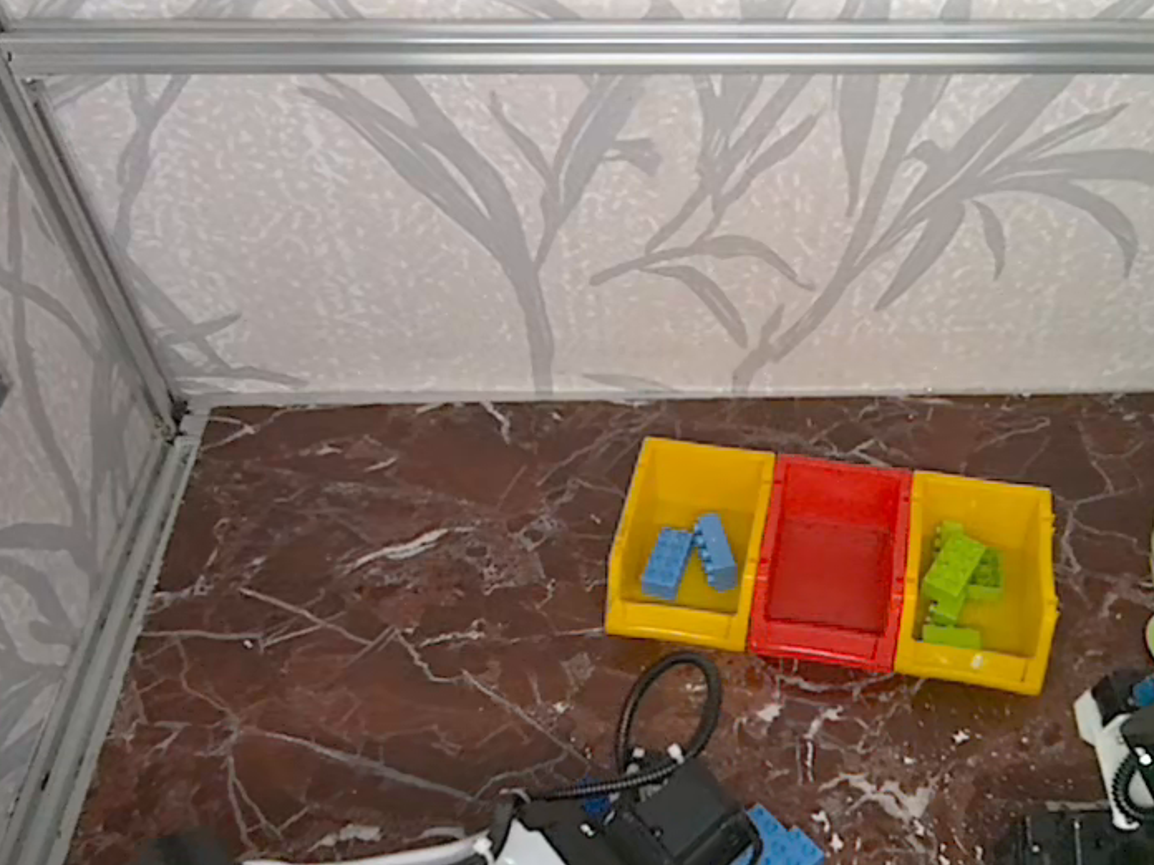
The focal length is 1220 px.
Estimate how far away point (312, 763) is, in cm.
98.2
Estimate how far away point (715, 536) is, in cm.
109.0
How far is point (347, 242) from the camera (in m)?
1.130
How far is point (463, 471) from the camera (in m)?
1.183
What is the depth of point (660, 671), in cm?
81.8
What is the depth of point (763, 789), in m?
0.961
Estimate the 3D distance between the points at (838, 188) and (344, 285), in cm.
47.3
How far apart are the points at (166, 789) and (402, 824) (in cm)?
19.5
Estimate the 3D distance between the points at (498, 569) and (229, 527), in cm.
26.2
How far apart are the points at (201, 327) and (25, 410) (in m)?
0.199
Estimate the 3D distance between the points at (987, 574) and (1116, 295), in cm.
33.4
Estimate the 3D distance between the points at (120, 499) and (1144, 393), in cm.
103.6
